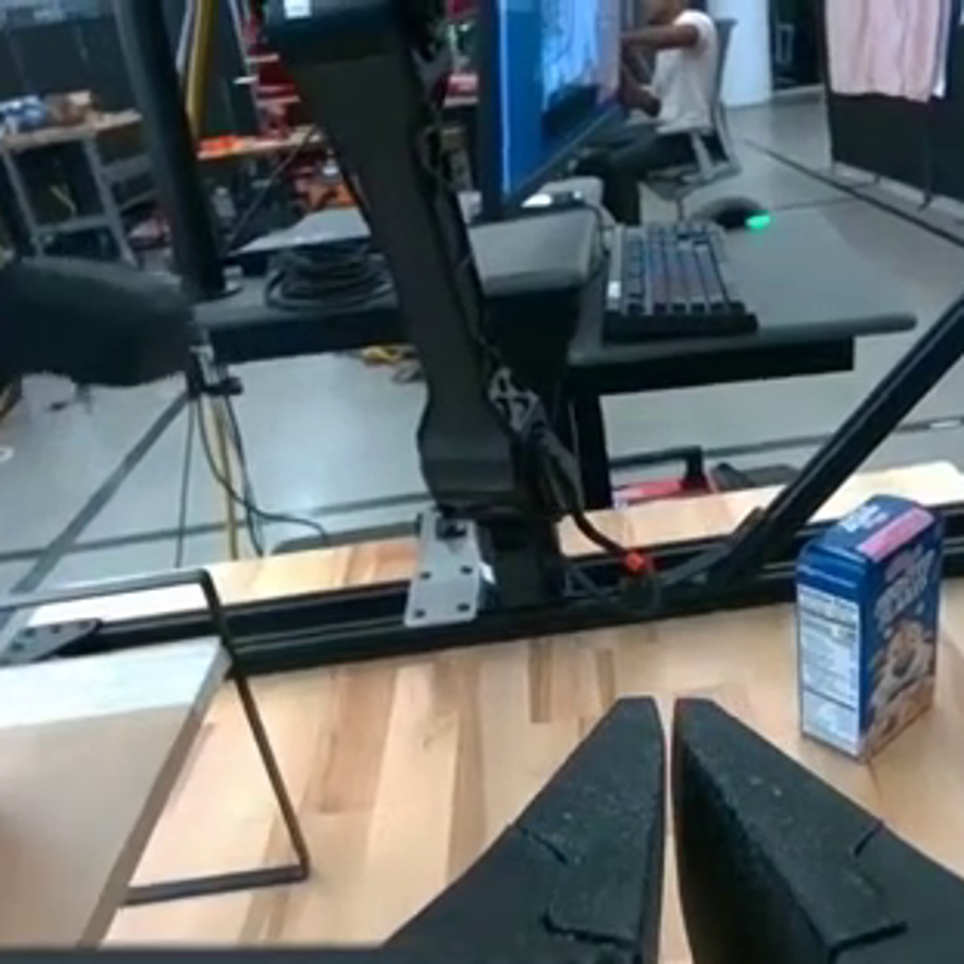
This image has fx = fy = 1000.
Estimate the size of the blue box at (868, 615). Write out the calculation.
Actual size ≈ 13.4 cm
Endpoints: (868, 502), (868, 755)
Size in pixels = 755 - 502 = 253 px
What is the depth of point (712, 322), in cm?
101.7
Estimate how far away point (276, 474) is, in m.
3.216
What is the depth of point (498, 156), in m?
0.903
